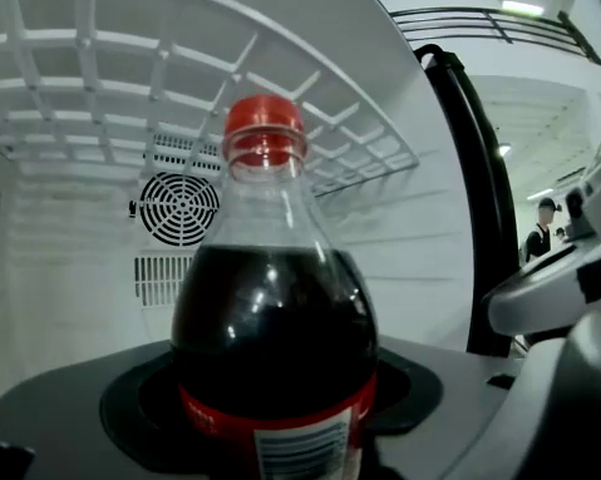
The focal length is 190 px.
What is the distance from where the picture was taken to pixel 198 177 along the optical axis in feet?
0.558

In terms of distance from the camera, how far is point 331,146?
247 mm

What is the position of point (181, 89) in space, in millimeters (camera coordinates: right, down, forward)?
(-121, -163, 146)

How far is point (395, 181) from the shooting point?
191 mm

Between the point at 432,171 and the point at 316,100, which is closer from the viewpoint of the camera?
the point at 432,171

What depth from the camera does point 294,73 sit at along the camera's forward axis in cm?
16.3

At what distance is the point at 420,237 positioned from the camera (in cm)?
17.2

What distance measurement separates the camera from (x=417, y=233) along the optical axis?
175 mm

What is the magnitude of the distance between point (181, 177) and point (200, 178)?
0.020 metres

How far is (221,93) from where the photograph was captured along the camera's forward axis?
0.079 meters

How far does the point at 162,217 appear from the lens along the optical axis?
149 millimetres

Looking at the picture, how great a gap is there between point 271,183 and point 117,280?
16.5cm

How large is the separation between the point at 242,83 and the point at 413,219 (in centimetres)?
18.3

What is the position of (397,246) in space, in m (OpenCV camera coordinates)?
(0.101, 0.006, 0.189)

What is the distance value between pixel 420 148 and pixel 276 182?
173mm

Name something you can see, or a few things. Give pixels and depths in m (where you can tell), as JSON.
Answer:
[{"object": "wire shelf", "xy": [129, 68]}, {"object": "drink bottle", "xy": [276, 344]}, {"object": "round fan grille", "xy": [180, 208], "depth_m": 0.159}]

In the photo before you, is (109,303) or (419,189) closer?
(109,303)

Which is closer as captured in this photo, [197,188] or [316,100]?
[197,188]
